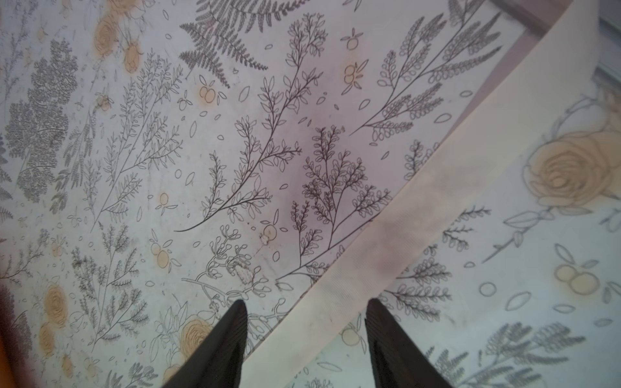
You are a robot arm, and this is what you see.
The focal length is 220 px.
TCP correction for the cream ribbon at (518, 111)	9.1 cm right, 7.4 cm up
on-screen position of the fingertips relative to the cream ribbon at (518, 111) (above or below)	below
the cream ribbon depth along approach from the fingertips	3.4 cm
